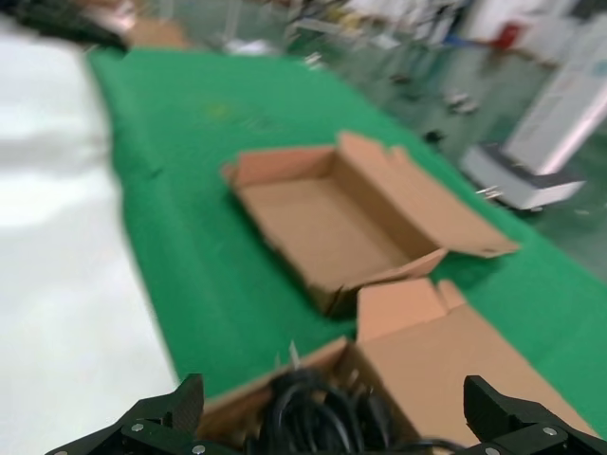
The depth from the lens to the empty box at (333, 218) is 549 millimetres.
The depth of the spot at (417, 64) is 4776 millimetres.
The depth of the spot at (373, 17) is 5504 millimetres.
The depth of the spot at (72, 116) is 568 millimetres.
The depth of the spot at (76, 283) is 361 millimetres.
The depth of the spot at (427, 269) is 470 millimetres.
